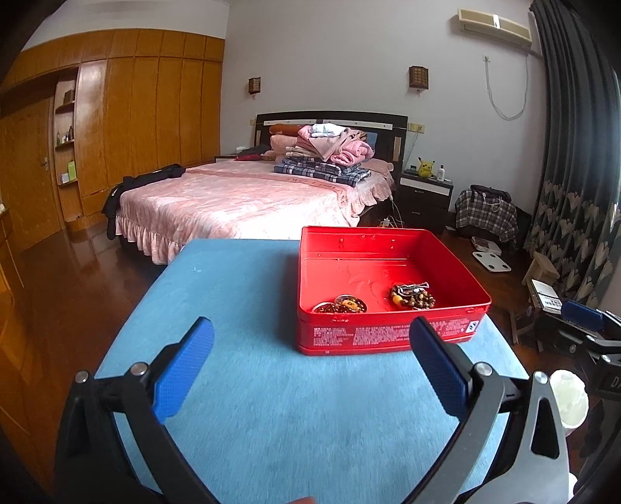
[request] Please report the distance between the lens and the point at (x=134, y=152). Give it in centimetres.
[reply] about 220 centimetres
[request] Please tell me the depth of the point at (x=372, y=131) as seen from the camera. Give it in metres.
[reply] about 2.18 metres
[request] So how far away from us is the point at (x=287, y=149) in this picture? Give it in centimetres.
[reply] about 152 centimetres
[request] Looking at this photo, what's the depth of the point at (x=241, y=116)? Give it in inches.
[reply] about 117 inches
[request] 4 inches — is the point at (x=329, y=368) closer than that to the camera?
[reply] no
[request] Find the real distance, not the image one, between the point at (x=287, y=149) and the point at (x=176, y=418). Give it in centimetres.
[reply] about 162 centimetres
